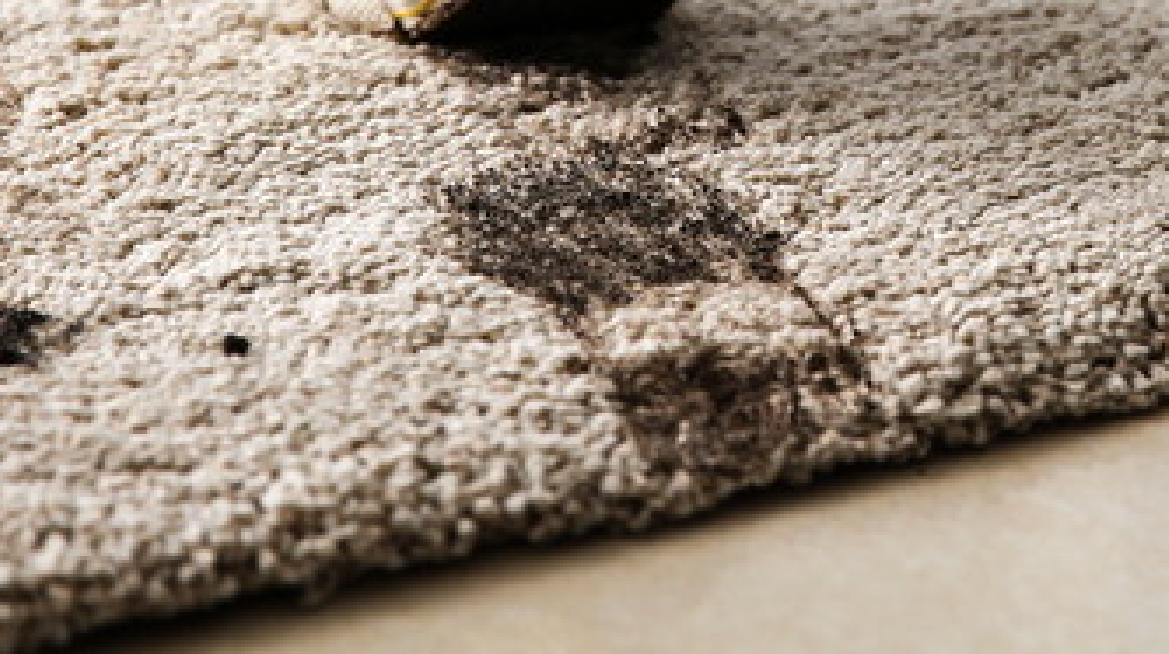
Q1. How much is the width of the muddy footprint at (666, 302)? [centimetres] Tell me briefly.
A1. Close to 7.0 centimeters.

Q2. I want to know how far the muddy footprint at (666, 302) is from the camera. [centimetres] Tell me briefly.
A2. Around 93.2 centimeters.

